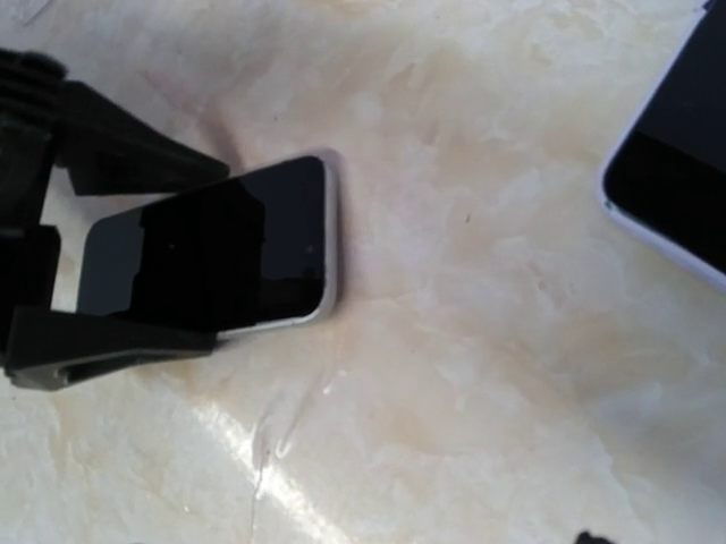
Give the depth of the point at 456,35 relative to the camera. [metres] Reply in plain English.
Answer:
The point at 456,35 has a depth from the camera of 0.227 metres.
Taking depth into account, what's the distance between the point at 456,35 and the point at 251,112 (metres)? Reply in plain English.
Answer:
Between the point at 456,35 and the point at 251,112, the distance is 0.101 metres.
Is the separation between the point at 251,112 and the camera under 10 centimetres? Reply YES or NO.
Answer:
NO
